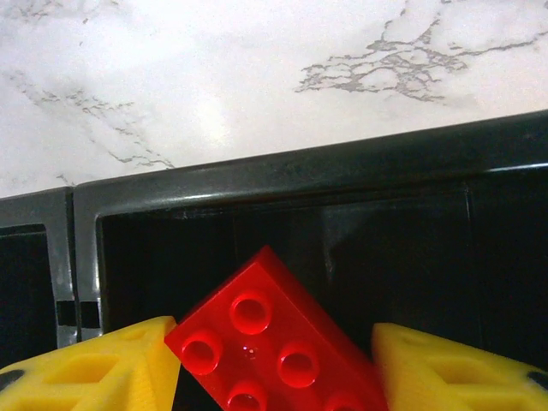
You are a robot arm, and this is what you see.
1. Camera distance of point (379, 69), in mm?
The depth is 139 mm.
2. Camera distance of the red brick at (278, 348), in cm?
About 7.8 cm.
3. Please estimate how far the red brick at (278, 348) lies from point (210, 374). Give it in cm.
I'd say 1.8 cm.
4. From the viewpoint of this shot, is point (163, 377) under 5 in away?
Yep
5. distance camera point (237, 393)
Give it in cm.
It's 7.6 cm away.
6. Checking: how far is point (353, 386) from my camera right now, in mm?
Maybe 77 mm.
